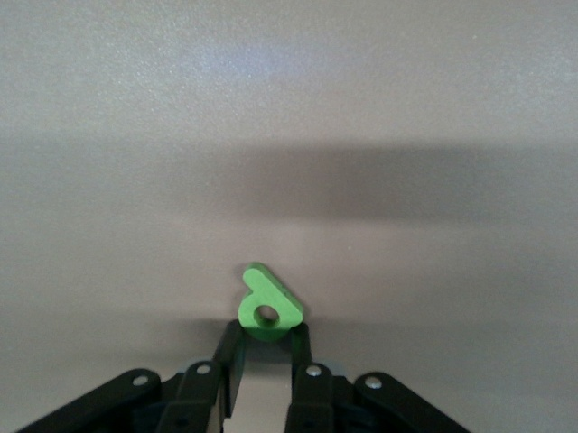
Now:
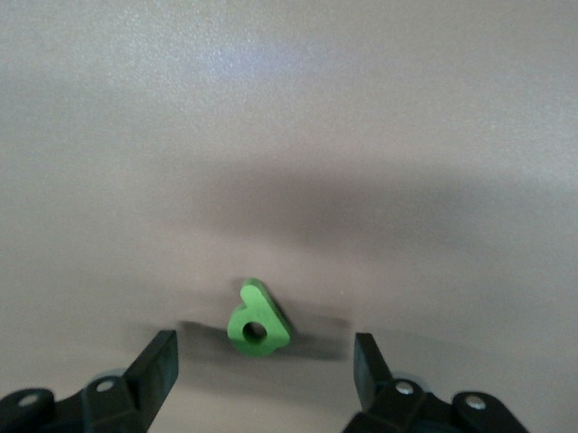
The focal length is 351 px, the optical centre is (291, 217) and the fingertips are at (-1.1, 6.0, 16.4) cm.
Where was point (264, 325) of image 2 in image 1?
[274, 307]
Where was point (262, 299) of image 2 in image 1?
[267, 282]
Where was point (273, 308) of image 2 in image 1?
[280, 288]
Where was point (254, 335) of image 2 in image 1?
[266, 317]
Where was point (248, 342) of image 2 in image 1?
[262, 326]
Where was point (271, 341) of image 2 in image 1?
[284, 321]
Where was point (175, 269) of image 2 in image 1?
[178, 262]
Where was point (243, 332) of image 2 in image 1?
[254, 317]
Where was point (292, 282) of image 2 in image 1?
[295, 260]
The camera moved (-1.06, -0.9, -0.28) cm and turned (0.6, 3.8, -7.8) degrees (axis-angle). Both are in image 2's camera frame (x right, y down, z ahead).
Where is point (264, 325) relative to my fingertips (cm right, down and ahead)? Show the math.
In image 1: (274, 307)
Lens distortion: small
Without the rotation = (274, 307) rotated by (-0.6, -3.8, 7.8) degrees = (238, 307)
Shift in x = 238 − 264 = -26 px
Pixels from centre = 238 − 291 = -53 px
Depth = (focal length × move right − pixels from centre × move ahead) / shift = (351 × (-1.06) − (-53) × (-0.28)) / (-26) = (-372.06 − 14.84) / (-26) = -386.9 / (-26) = 14.9 cm
Right of the camera = (x − centre x) × depth / focal length = (264 − 291) × 14.9 / 351 = -1.1 cm
Down from the camera = (y − centre y) × depth / focal length = (325 − 217) × 14.9 / 351 = 4.6 cm
Offset = (right, down, depth) − fingertips = (-1.1, 4.6, 14.9) − (-1.1, 6.0, 16.4) = (0.0, -1.4, -1.5) cm
Between the fingers? maybe
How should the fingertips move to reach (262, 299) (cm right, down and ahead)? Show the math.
In image 1: (267, 282)
Lens distortion: small
Without the rotation = (267, 282) rotated by (-0.6, -3.8, 7.8) degrees = (235, 281)
Shift in x = 235 − 262 = -27 px
Pixels from centre = 235 − 291 = -56 px
Depth = (focal length × move right − pixels from centre × move ahead) / shift = (351 × (-1.06) − (-56) × (-0.28)) / (-27) = (-372.06 − 15.68) / (-27) = -387.74 / (-27) = 14.4 cm
Right of the camera = (x − centre x) × depth / focal length = (262 − 291) × 14.4 / 351 = -1.2 cm
Down from the camera = (y − centre y) × depth / focal length = (299 − 217) × 14.4 / 351 = 3.4 cm
Offset = (right, down, depth) − fingertips = (-1.2, 3.4, 14.4) − (-1.1, 6.0, 16.4) = (-0.1, -2.6, -2.0) cm
Between the fingers? no
